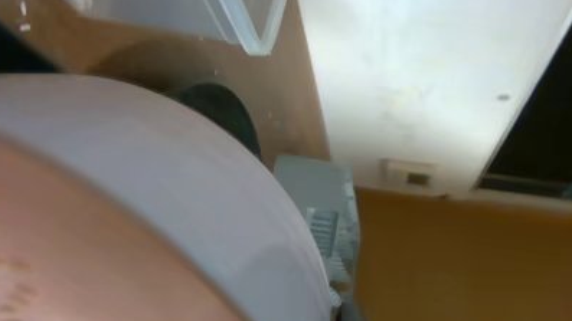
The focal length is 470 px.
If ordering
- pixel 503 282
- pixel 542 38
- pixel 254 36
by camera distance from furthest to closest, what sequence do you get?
pixel 503 282
pixel 542 38
pixel 254 36

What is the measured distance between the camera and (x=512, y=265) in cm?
118.8

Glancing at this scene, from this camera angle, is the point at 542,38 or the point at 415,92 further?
the point at 415,92

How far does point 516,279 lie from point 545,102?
0.567 m

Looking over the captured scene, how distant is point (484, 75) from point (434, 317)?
0.709 metres

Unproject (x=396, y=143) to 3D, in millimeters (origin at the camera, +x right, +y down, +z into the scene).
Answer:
(251, -39, 1034)

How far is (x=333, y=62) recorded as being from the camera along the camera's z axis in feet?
2.617

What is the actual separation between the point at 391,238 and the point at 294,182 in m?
0.718

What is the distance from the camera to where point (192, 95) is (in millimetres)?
359

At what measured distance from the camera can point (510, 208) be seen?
1.242 meters

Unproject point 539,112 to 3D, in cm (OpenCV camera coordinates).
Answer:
(48.7, -9.1, 85.1)

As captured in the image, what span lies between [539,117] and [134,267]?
924 millimetres

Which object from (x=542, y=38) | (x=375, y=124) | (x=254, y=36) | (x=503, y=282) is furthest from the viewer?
(x=503, y=282)

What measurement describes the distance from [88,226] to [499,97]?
79.3 cm

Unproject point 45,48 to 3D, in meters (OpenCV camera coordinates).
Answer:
(-0.112, -0.053, 0.231)

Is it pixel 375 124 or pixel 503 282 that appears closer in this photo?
pixel 375 124

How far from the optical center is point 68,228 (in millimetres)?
118

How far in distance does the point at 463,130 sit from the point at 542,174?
0.345m

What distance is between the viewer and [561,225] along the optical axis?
1203 millimetres

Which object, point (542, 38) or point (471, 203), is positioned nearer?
point (542, 38)

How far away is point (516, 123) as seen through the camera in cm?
89.9

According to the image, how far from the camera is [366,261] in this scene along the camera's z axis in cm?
126.7

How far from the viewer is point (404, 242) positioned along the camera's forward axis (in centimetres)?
126.4
